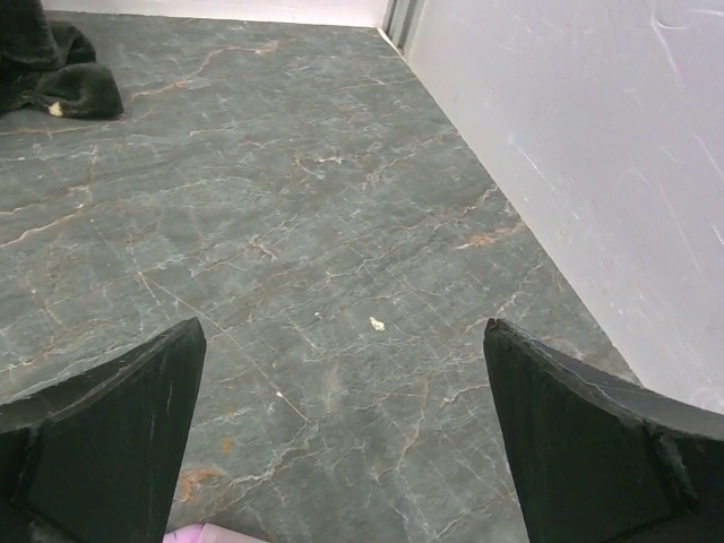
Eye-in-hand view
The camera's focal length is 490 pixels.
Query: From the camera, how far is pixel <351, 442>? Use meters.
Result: 0.232 meters
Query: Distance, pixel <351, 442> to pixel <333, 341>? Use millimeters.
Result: 57 millimeters
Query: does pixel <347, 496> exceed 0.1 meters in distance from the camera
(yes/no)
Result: yes
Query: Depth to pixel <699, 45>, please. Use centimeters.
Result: 27.3 centimeters
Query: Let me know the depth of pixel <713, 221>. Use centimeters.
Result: 28.0 centimeters
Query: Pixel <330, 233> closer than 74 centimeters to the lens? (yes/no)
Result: yes
